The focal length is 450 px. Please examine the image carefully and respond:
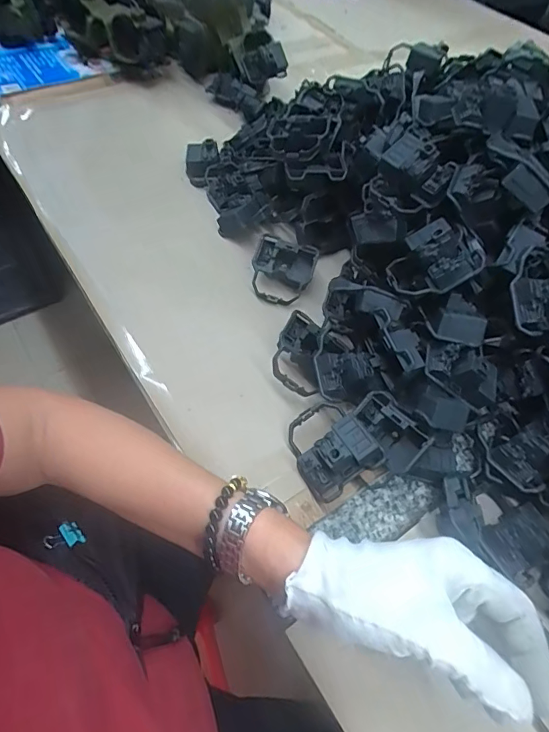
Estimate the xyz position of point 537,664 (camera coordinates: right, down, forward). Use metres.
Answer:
(0.133, 0.151, 0.227)

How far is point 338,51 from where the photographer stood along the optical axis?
966 millimetres

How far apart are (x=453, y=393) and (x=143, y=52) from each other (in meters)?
0.80

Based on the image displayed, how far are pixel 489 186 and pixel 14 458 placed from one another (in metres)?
0.43

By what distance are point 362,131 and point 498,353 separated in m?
0.32

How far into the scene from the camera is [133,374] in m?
0.44

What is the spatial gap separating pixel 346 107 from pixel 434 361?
0.34m

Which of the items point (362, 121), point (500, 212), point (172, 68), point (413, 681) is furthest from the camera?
point (172, 68)

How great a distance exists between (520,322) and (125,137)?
68.0 cm

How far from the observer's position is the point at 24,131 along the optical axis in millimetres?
686

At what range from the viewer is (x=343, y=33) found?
100.6cm

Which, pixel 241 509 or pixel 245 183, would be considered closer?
pixel 241 509

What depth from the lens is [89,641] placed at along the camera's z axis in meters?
0.26

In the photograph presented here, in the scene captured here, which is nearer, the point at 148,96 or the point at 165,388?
the point at 165,388

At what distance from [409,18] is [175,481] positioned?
131.1 cm

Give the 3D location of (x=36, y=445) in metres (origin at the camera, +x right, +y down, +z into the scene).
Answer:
(-0.158, 0.052, 0.297)

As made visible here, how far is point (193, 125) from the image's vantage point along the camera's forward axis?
2.530 ft

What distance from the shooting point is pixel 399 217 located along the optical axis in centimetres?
43.6

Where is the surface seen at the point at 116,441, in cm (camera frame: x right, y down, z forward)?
(-10.8, 5.1, 30.6)

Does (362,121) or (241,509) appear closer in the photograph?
(241,509)

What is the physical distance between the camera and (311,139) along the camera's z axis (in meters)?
0.48

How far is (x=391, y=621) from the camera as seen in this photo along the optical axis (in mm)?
219

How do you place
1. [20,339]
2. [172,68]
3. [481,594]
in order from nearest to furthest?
[481,594] → [172,68] → [20,339]
